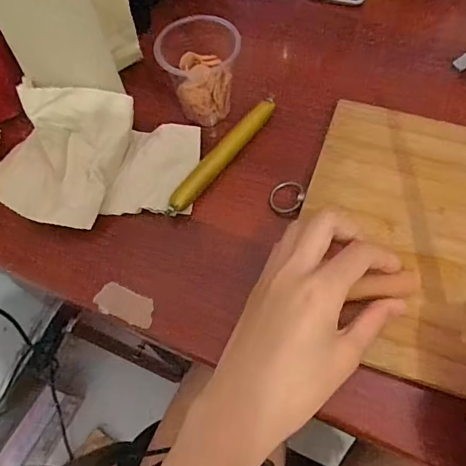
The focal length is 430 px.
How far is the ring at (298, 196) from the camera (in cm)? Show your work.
Endpoints: (268, 198), (304, 198)
Actual size ≈ 2.8 cm
Size in the image = 304 − 268 = 36 px
Distance = focal length × actual size ÷ size in the image = 430 × 2.8 ÷ 36 = 33.4 cm
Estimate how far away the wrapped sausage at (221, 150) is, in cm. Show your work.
Endpoints: (272, 99), (168, 212)
Actual size ≈ 12.4 cm
Size in the image = √((272 − 168)² + (212 − 99)²) = 154 px
Distance = focal length × actual size ÷ size in the image = 430 × 12.4 ÷ 154 = 34.6 cm
